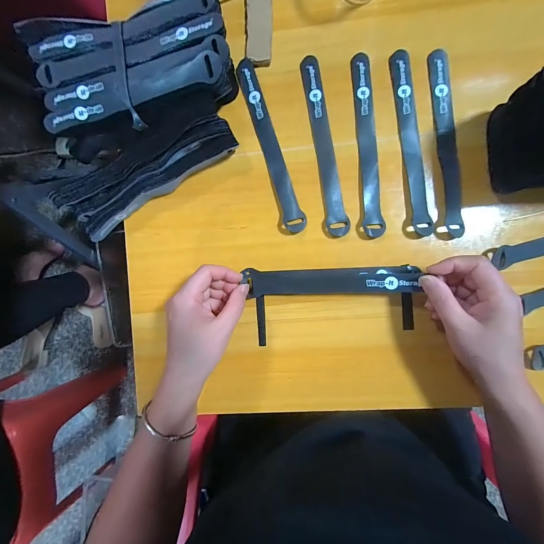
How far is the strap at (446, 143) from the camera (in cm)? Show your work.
Edge pixels: (436, 49), (457, 238)
True span ≈ 20.6 cm
Span in the image = √((457 - 436)² + (238 - 49)²) = 190 px
Focal length ≈ 270 px
Distance from the camera = focal length × true span / span in the image = 270 × 20.6 / 190 = 29.3 cm
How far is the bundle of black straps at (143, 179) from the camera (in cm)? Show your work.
Edge pixels: (75, 217), (223, 119)
True span ≈ 20.1 cm
Span in the image = √((223 - 75)² + (217 - 119)²) = 178 px
Distance from the camera = focal length × true span / span in the image = 270 × 20.1 / 178 = 30.5 cm
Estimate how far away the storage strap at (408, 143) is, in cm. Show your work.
Edge pixels: (396, 50), (424, 236)
True span ≈ 20.6 cm
Span in the image = √((424 - 396)² + (236 - 50)²) = 188 px
Distance from the camera = focal length × true span / span in the image = 270 × 20.6 / 188 = 29.6 cm
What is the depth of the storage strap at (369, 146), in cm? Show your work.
Edge pixels: (361, 52), (374, 239)
True span ≈ 20.9 cm
Span in the image = √((374 - 361)² + (239 - 52)²) = 187 px
Distance from the camera = focal length × true span / span in the image = 270 × 20.9 / 187 = 30.2 cm
